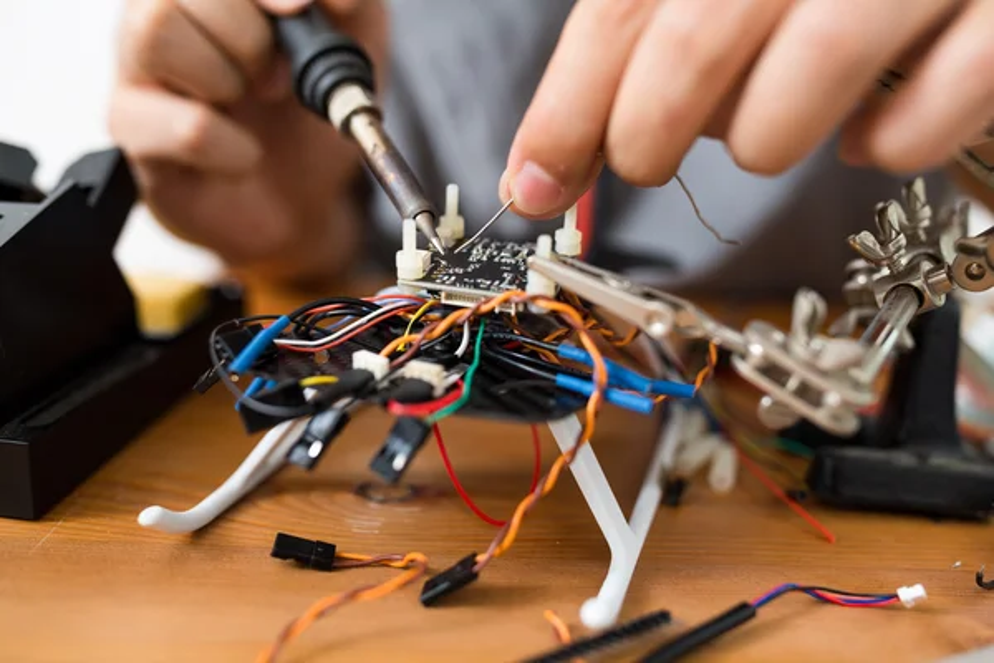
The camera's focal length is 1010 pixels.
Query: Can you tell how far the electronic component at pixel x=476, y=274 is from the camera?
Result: 28.9cm
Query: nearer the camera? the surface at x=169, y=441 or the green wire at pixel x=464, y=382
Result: The green wire at pixel x=464, y=382
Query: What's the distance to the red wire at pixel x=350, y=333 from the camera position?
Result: 27.6cm
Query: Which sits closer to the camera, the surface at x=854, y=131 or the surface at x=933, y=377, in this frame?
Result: The surface at x=854, y=131
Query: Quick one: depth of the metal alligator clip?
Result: 24.1cm
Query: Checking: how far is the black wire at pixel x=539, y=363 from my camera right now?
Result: 27.2cm
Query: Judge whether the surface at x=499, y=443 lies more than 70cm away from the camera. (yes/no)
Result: No
